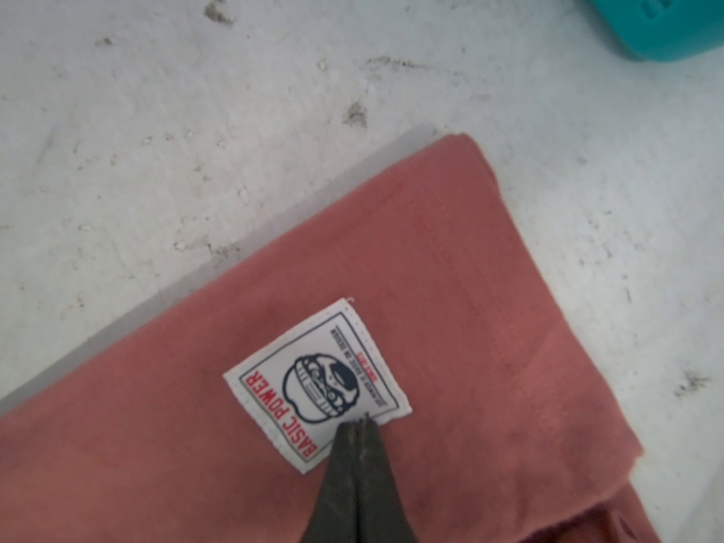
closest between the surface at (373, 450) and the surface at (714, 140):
The surface at (373, 450).
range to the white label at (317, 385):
9.0 centimetres.
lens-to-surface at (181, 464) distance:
8.9 centimetres.
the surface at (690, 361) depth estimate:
10.8 centimetres.
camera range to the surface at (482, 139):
10.4 centimetres.
